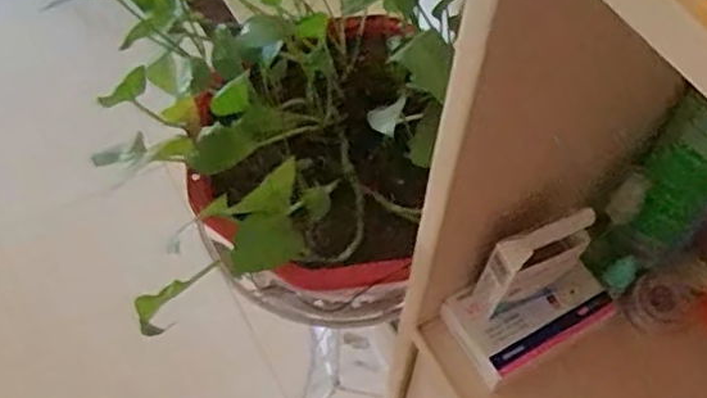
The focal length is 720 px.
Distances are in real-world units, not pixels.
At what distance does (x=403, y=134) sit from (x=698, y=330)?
30.9cm

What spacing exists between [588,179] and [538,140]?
5.1 centimetres

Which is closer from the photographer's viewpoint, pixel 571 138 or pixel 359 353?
pixel 571 138

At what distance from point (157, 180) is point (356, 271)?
3.738 feet

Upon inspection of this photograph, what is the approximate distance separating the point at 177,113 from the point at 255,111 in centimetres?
10.0

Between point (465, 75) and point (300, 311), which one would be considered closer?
point (465, 75)

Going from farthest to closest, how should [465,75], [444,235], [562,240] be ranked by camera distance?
[444,235]
[562,240]
[465,75]

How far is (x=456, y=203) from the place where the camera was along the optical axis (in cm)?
53.6

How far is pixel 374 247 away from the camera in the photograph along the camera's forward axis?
707 millimetres

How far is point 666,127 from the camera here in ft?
1.61

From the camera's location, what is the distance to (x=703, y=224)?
0.53 m

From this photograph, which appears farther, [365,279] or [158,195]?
[158,195]

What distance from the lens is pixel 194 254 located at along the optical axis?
1804mm

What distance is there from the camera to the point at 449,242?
548 mm

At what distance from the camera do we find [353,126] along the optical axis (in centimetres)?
75.5

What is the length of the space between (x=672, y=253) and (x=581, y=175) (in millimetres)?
108

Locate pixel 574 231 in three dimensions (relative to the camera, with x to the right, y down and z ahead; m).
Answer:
(0.146, 0.022, 0.473)

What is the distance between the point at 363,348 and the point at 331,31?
23.39 inches

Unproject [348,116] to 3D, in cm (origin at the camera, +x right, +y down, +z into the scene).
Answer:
(-0.5, -8.5, 74.5)

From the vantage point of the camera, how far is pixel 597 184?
523 millimetres

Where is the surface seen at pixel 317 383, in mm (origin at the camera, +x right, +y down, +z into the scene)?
(-61, 313, 1219)

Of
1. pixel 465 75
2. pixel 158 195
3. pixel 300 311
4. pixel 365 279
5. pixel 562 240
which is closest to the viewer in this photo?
pixel 465 75

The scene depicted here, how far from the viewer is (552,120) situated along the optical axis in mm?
496
